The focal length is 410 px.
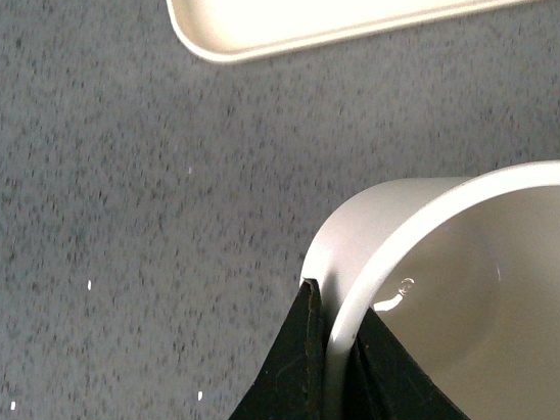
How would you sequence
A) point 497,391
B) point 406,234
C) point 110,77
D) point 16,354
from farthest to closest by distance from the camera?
point 110,77, point 16,354, point 497,391, point 406,234

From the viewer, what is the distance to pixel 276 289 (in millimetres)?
241

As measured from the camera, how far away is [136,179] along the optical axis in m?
0.245

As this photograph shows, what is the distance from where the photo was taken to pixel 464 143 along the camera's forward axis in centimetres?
26.1

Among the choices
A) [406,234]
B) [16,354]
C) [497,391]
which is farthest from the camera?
[16,354]

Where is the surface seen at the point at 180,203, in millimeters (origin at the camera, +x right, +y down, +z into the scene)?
(-59, -4, 244)

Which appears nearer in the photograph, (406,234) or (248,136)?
(406,234)

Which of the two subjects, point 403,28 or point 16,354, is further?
point 403,28

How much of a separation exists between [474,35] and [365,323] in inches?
10.44

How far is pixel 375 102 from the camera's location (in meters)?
0.262

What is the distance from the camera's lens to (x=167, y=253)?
0.785 ft

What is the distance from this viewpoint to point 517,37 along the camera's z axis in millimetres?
275

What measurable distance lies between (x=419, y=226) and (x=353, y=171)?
7.32 inches

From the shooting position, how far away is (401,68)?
0.874ft

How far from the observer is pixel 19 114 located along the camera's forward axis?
24.7 cm

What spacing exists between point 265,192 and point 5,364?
173 millimetres

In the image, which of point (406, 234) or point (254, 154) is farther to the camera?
point (254, 154)

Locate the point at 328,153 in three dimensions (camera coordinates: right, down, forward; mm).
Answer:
(30, -35, 255)

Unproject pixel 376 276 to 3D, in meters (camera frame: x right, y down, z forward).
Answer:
(0.018, 0.012, 0.074)

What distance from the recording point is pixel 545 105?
269 mm

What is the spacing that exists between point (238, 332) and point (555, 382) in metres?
0.157

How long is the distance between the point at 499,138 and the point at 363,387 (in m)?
0.247

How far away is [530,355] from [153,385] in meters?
0.188
